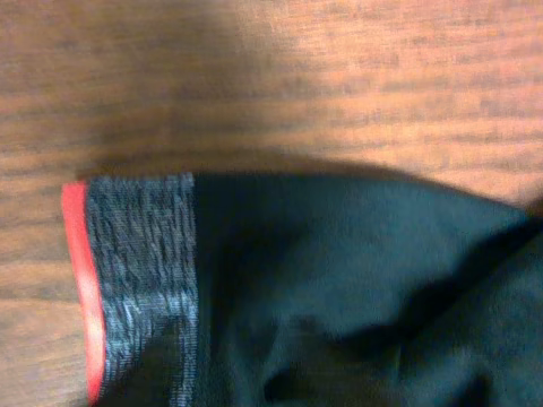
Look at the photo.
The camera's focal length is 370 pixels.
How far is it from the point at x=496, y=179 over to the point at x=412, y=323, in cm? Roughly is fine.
around 7 centimetres
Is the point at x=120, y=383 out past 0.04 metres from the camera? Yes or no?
yes
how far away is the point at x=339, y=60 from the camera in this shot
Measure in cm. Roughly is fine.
around 15 centimetres
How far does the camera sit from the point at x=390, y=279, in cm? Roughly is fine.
around 15 centimetres
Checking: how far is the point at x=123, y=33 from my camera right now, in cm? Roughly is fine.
around 14 centimetres
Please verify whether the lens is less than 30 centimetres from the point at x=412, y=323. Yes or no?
yes
